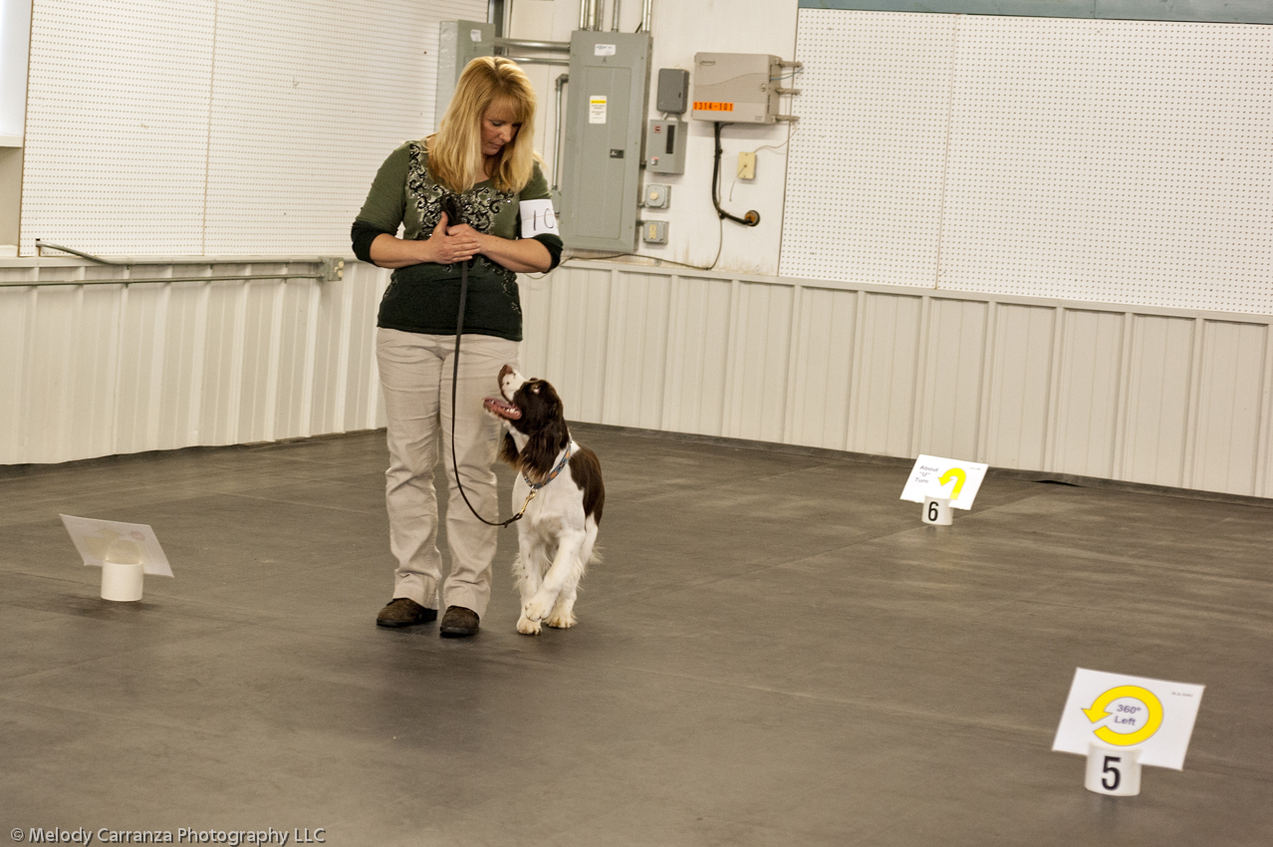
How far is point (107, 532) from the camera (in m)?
9.99
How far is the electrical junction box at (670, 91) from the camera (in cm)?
2002.5
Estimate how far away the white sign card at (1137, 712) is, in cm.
733.5
